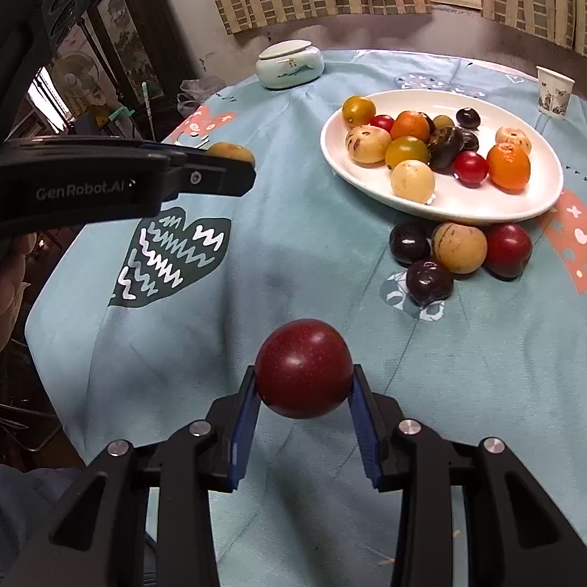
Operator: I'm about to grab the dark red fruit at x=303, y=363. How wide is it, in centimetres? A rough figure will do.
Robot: approx. 4cm
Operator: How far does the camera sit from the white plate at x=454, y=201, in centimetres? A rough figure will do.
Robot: approx. 21cm
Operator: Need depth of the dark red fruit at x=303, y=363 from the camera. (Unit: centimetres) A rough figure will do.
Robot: approx. 10cm
